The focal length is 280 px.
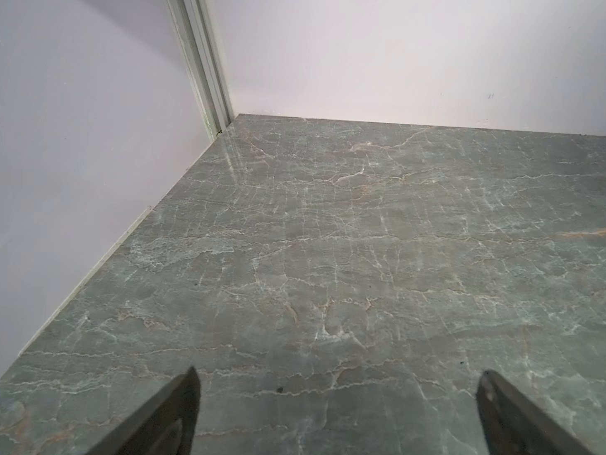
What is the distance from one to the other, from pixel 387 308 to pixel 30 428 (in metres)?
0.233

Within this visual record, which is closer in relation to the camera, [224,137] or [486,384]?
[486,384]

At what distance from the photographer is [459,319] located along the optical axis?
0.193 meters

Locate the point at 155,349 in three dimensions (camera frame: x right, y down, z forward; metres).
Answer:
(-0.102, 0.080, 0.208)

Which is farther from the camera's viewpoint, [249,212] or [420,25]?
[420,25]

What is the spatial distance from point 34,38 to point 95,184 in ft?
0.380

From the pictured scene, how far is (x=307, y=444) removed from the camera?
0.513 feet

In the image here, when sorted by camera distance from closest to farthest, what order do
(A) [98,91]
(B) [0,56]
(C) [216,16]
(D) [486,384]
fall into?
(D) [486,384] < (B) [0,56] < (A) [98,91] < (C) [216,16]

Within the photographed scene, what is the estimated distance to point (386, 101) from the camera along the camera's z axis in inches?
15.63

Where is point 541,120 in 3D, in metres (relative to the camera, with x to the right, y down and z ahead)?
(0.326, -0.137, 0.352)

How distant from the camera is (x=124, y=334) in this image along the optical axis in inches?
8.58

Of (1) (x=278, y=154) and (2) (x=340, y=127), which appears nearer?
(1) (x=278, y=154)

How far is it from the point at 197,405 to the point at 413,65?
41.1 cm

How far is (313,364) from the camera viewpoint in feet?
0.609

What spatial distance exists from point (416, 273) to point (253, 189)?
0.642ft

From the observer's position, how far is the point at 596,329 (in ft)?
0.574

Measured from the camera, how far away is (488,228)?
24.8 centimetres

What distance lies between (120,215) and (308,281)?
236mm

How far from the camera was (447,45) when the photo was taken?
0.337 meters

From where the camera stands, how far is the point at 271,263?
0.816 feet

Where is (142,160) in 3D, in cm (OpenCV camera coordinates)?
(-18.8, -7.5, 35.6)

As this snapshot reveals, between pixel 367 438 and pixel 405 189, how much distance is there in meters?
0.223

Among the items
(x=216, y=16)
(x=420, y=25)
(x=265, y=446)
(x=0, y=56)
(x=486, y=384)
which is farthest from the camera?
(x=216, y=16)
